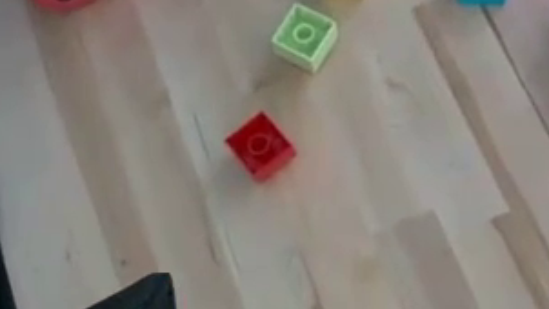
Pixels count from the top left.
Prompt: Scanning upward from the bottom edge of the image, which of the pale green block at (306, 33) or the small red square block at (257, 142) do you hit first?
Response: the small red square block

Prompt: A scanner reads this picture one horizontal line at a time, beginning with the top line. Which of the pale green block at (306, 33) or the small red square block at (257, 142) does it reach first?
Response: the pale green block

